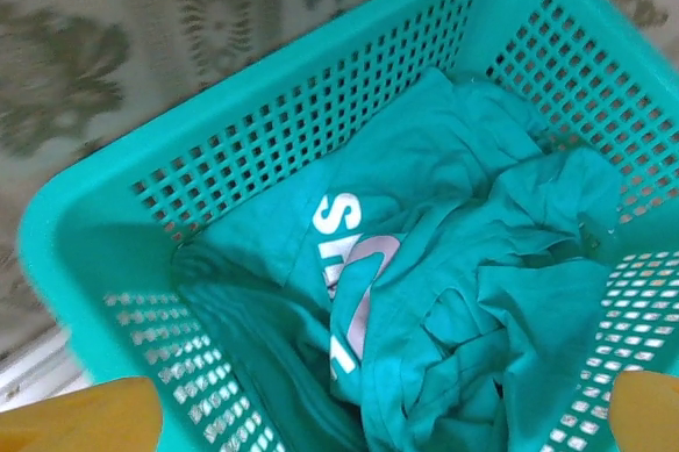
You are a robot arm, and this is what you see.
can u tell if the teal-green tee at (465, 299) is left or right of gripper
right
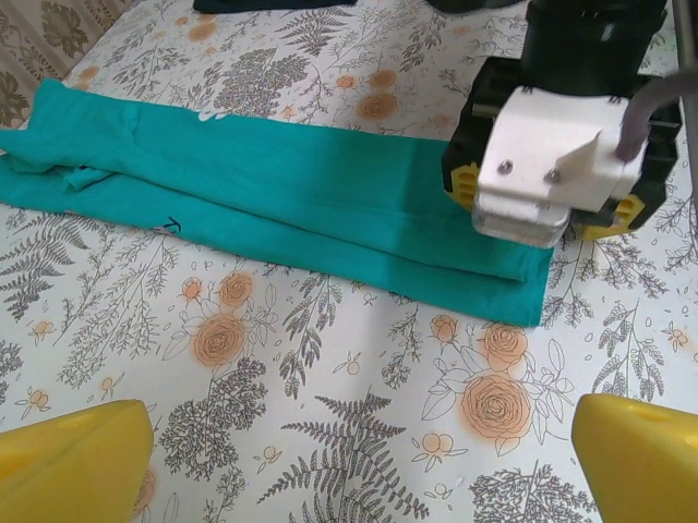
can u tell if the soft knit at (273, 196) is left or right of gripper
left
